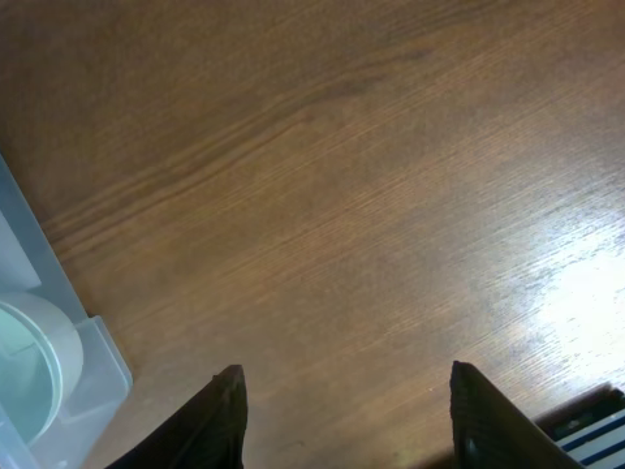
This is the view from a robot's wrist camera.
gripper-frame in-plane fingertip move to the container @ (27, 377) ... Left: 245mm, then down: 168mm.
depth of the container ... 328mm.
